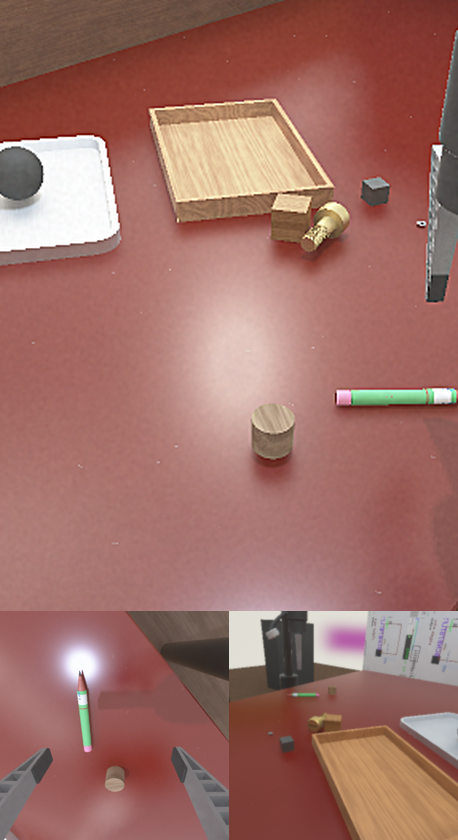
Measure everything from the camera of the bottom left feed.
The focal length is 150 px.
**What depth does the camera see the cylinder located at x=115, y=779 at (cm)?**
The depth is 24.9 centimeters.

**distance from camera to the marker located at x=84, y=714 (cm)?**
That's 21.2 centimeters.

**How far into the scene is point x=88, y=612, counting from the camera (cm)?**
Roughly 16.5 centimeters.

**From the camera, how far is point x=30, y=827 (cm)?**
The camera is 39.6 centimeters from point x=30, y=827.

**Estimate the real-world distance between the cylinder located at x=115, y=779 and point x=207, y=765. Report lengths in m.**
I get 0.170 meters.

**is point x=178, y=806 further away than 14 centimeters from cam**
Yes.

